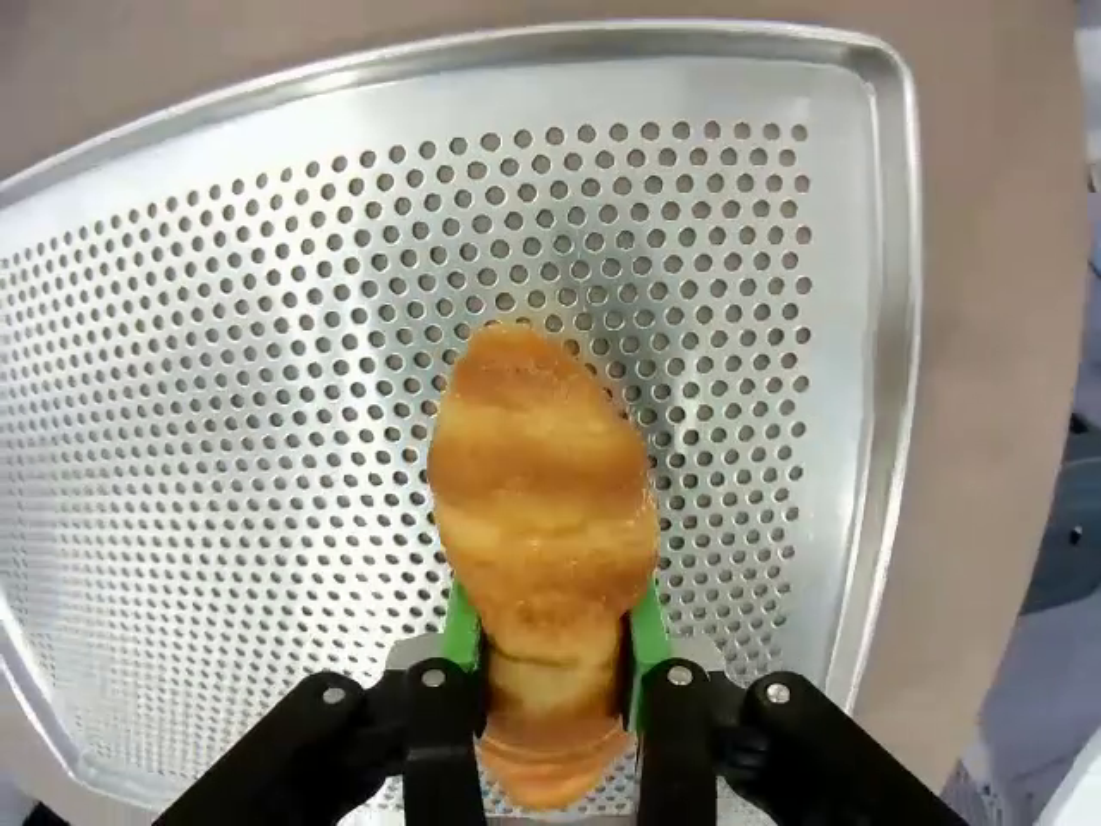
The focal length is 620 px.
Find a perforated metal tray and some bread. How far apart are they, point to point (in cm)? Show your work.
Perforated metal tray: pixel (250, 279), depth ≈ 16.3 cm
Bread: pixel (537, 465), depth ≈ 11.4 cm
Difference across the image ≈ 9.8 cm
Depth difference = 16.3 - 11.4 = 4.9 cm
Straight-line distance = √(difference across the image² + depth difference²) = √(9.8² + 4.9²) = 11.0 cm
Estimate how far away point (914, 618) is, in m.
0.196
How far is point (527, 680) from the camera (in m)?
0.115
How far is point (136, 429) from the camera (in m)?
0.179
